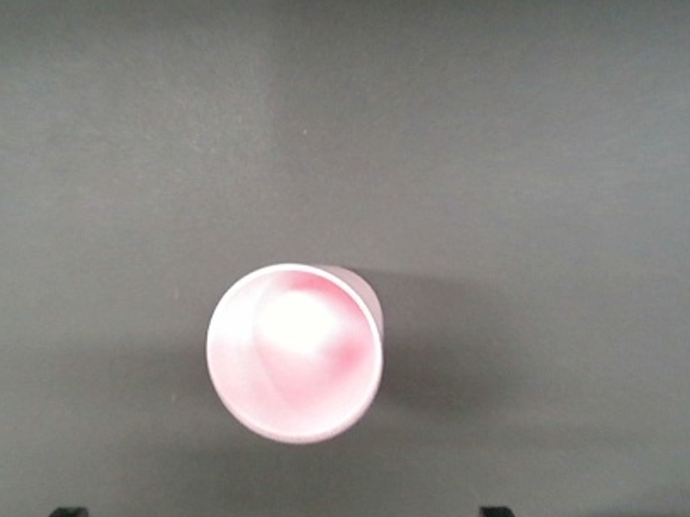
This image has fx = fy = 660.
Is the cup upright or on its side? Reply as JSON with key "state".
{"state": "upright"}

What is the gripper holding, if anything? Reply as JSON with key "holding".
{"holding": null}

Quick one: depth of the spot at pixel x=500, y=172? Report lengths in cm. A rough figure will do. Leave out the unit.
34

Between the cup at x=294, y=352 and the spot at pixel x=157, y=351, what's the distance? Report lengths in cm. A rough figure will do. Leave out the unit.
9

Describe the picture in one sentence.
A pink cup with a pale rim stands on a plain grey surface, seen from above, with two dark gripper tips just visible at the bottom edge.

Quick check: how far is the spot at pixel x=500, y=172 from the spot at pixel x=274, y=505? Report lengths in cm. A rough figure will do. Leave out the unit.
22

